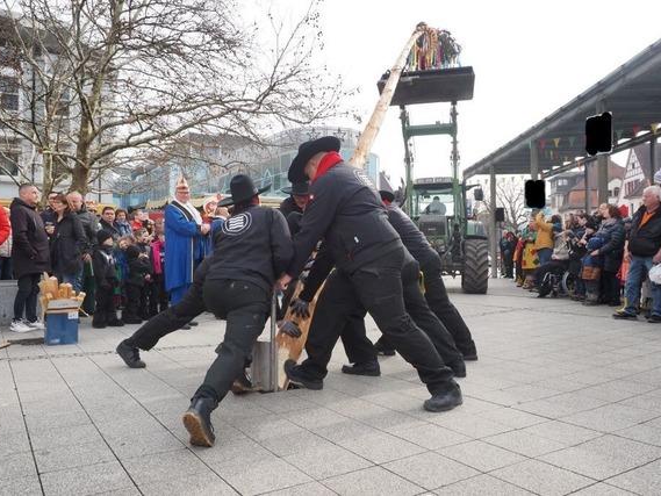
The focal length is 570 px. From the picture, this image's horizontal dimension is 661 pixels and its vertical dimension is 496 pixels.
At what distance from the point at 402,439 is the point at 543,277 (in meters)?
10.0

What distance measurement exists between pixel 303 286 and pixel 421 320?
1.03 meters

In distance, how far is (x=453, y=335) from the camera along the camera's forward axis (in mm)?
5572

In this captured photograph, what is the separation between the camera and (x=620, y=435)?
3.38 m

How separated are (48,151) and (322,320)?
9.71 metres

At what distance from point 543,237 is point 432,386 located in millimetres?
10225

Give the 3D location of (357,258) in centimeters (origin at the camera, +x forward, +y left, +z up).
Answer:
(383, -18, -7)

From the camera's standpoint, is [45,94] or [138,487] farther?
[45,94]

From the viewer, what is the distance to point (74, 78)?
1172 centimetres

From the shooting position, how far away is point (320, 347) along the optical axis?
4402 millimetres

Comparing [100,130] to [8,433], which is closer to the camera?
[8,433]

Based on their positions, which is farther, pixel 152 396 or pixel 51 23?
pixel 51 23

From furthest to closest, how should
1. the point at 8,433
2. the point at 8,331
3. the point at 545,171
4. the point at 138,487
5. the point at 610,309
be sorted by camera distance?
the point at 545,171
the point at 610,309
the point at 8,331
the point at 8,433
the point at 138,487

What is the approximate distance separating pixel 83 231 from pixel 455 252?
29.7ft

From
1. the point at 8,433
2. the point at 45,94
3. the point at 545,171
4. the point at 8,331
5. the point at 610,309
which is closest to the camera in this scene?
the point at 8,433

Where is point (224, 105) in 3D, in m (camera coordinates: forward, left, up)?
(12.80, 2.37, 3.20)

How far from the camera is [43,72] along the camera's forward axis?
12.9 m

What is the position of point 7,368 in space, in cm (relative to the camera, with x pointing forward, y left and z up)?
(514, 293, -110)

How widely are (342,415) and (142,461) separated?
1366mm

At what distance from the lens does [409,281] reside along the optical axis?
4.48 meters

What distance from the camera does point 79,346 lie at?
20.8ft

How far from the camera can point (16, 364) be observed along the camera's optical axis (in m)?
5.34

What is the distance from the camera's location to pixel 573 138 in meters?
19.9
